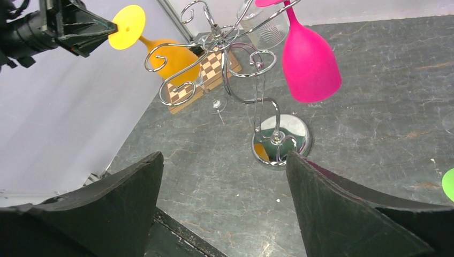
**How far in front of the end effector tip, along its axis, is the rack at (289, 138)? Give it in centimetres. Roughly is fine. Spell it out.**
twenty-four centimetres

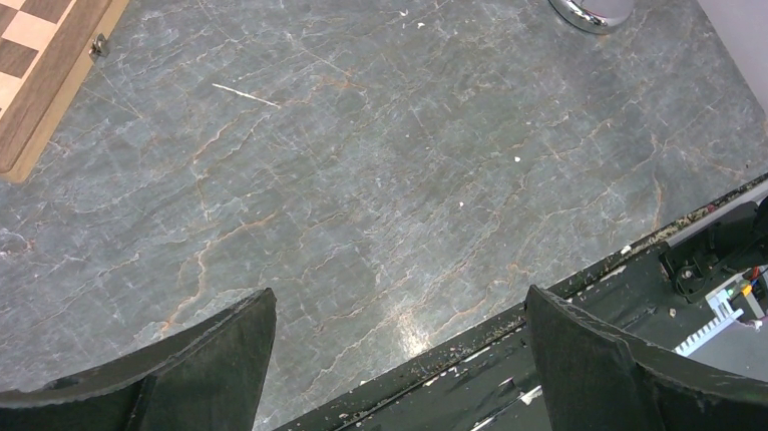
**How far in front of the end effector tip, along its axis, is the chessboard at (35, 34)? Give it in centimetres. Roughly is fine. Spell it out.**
thirty centimetres

